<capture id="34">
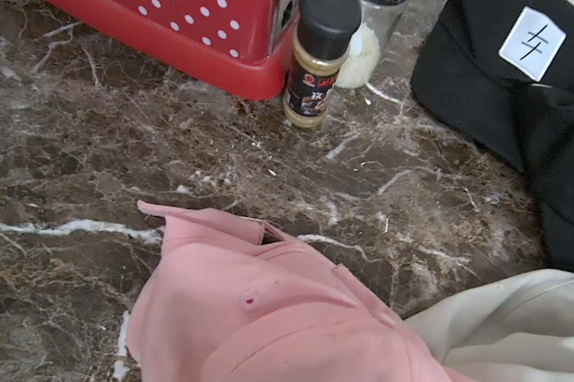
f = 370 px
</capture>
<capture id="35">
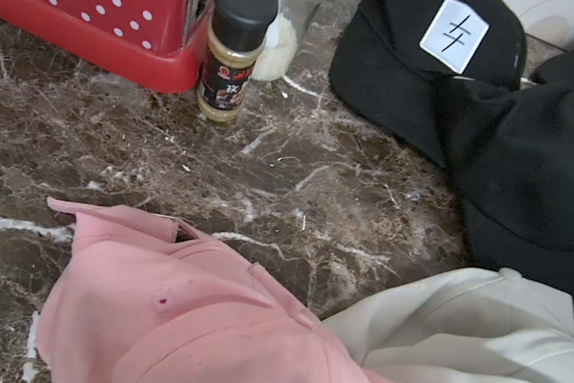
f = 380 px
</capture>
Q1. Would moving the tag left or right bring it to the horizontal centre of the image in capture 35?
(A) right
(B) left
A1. B

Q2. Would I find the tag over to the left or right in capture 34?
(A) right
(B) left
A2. A

